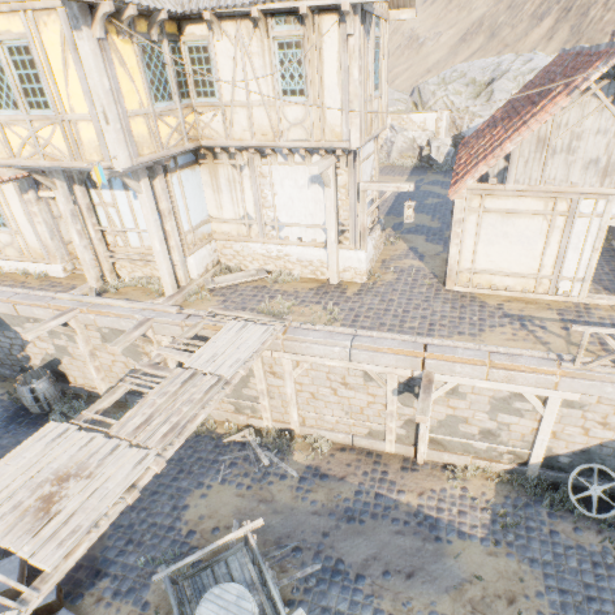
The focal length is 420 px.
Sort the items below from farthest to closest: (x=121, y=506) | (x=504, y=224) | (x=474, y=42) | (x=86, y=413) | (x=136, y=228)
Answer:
(x=474, y=42), (x=136, y=228), (x=504, y=224), (x=86, y=413), (x=121, y=506)

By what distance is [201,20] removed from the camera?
10.6 m

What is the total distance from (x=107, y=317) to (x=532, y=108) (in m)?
12.5

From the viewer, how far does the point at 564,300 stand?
11.1 m

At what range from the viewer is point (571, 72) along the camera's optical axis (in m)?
9.82

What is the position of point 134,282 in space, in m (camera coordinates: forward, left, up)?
(13.82, 5.39, 0.77)

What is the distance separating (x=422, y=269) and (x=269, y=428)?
7.00 meters

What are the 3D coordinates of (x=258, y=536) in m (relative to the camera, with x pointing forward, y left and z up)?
(9.49, 1.08, -5.24)

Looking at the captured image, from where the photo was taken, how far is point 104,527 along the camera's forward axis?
21.0 feet

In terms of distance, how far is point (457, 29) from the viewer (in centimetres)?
7477

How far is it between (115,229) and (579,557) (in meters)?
14.6

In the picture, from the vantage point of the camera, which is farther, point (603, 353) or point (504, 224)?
point (504, 224)

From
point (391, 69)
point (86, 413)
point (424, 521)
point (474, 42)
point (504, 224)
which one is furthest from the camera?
point (391, 69)

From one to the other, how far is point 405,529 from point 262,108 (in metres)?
10.9

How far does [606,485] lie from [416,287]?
22.7 ft

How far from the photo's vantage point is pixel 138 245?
13546 millimetres

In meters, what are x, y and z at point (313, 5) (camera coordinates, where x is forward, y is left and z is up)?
(9.35, -0.18, 6.55)

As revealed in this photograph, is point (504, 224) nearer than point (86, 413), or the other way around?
point (86, 413)

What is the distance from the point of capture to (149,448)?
24.5 feet

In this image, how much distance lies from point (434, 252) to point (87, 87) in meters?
10.9

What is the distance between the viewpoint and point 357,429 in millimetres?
11287

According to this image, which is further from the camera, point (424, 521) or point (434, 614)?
point (424, 521)

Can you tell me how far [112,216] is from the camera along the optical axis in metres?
13.3
